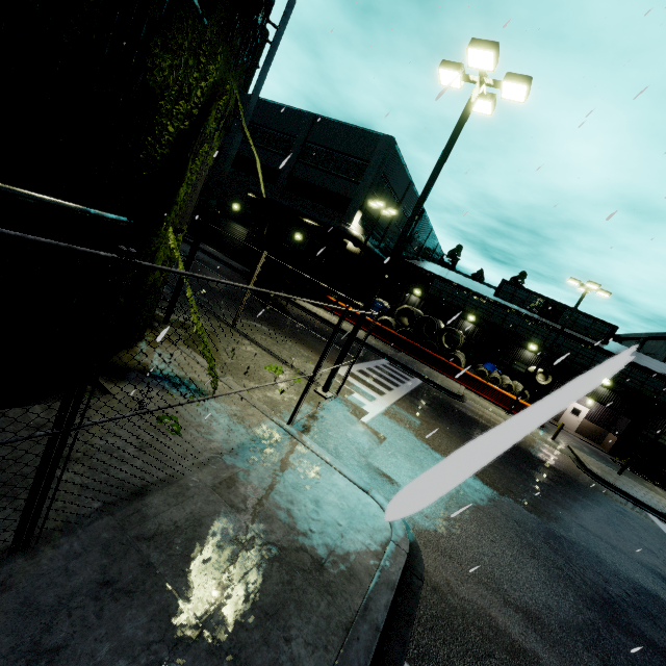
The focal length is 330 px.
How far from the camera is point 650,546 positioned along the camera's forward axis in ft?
39.4

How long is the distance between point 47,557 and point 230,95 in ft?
26.0

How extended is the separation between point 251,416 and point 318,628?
13.4 feet

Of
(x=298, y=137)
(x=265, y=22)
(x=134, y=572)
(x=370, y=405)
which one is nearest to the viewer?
(x=134, y=572)

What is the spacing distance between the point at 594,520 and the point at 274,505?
12877 mm

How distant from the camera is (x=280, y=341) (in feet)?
46.1

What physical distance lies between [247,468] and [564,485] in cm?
1480

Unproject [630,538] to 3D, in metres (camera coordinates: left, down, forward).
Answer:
(-10.55, 7.30, 11.82)

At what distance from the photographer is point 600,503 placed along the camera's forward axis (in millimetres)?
14227

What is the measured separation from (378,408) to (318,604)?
854 centimetres

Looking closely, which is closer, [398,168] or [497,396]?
[497,396]

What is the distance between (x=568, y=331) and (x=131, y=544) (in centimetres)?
3613

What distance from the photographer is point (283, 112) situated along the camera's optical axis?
31.4 meters

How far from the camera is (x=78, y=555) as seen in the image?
10.7 feet

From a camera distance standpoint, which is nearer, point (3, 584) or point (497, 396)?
point (3, 584)

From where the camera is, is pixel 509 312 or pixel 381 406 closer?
pixel 381 406

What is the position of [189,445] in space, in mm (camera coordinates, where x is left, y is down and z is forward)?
(2333, 1841, 5430)

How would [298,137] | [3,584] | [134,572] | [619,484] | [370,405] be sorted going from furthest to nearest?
[298,137] > [619,484] > [370,405] > [134,572] > [3,584]

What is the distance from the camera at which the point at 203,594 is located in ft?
11.4

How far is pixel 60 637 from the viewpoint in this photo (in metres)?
2.68

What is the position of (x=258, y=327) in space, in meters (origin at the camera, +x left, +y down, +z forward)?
(3.27, -0.25, 14.62)

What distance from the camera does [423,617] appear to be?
4.77m

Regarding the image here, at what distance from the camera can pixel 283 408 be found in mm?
8516
